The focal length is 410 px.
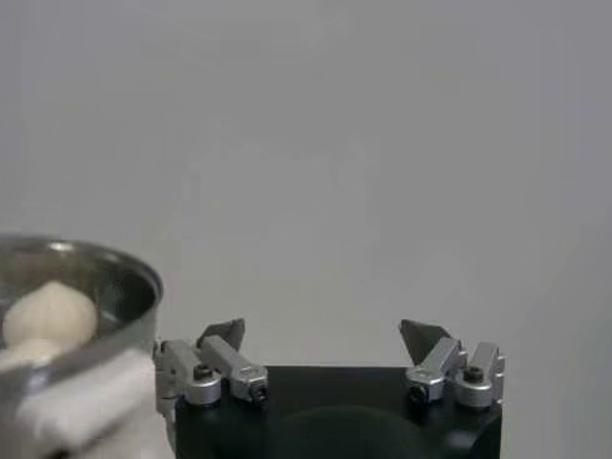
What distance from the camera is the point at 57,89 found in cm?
70.7

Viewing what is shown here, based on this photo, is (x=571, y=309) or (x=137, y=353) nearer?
(x=137, y=353)

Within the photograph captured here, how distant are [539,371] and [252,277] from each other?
0.380m

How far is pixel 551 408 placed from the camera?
1.503 ft

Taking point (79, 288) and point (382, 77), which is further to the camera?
point (382, 77)

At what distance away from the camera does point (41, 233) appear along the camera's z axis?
761 mm

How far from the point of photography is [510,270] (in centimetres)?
45.9

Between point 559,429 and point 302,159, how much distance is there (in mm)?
444

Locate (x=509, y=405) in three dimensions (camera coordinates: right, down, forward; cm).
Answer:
(23.9, 20.7, 47.5)

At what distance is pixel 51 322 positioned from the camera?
0.364m

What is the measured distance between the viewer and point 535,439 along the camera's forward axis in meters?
0.469

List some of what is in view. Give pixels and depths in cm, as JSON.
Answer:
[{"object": "steamer", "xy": [26, 327], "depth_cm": 35.8}]

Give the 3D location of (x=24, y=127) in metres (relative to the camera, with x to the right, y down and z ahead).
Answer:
(-0.521, -0.188, 0.748)

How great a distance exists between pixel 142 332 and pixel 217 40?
456 mm

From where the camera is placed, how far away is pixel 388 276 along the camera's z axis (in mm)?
518

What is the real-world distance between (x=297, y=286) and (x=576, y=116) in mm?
383

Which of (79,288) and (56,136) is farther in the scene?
(56,136)

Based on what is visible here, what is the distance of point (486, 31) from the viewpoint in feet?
1.495
